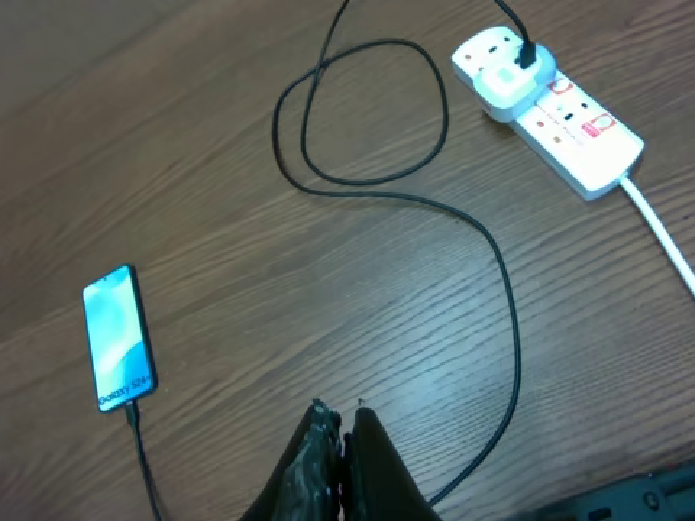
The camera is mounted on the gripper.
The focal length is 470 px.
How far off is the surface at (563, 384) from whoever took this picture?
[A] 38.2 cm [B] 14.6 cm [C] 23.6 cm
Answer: A
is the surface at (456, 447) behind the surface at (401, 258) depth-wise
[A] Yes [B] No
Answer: B
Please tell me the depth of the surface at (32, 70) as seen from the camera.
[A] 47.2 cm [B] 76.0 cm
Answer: B
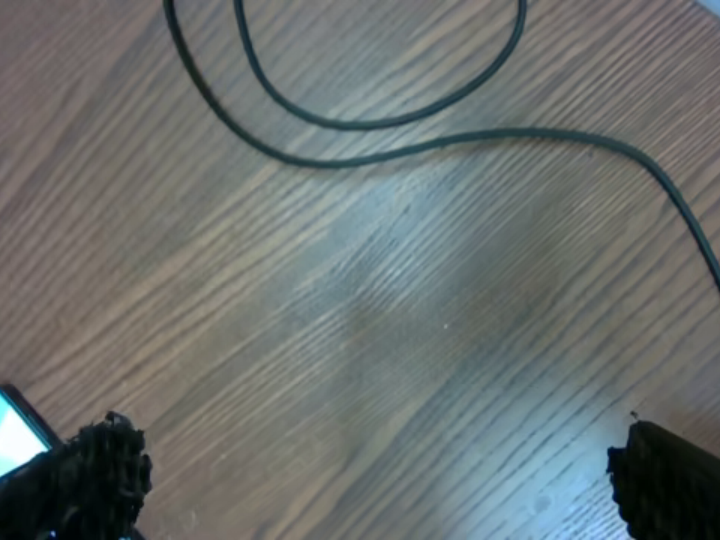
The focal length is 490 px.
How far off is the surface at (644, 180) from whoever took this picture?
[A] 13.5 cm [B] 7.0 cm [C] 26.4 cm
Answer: C
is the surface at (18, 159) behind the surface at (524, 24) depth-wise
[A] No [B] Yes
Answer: B
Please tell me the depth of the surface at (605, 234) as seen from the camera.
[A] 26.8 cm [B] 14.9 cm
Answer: A
